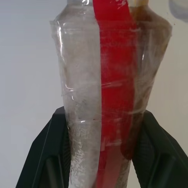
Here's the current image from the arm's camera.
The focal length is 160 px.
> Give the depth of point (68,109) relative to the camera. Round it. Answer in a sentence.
Point (68,109) lies at roughly 7 cm from the camera.
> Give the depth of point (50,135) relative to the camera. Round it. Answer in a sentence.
In camera coordinates, point (50,135) has a depth of 6 cm.
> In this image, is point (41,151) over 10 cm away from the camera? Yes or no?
no
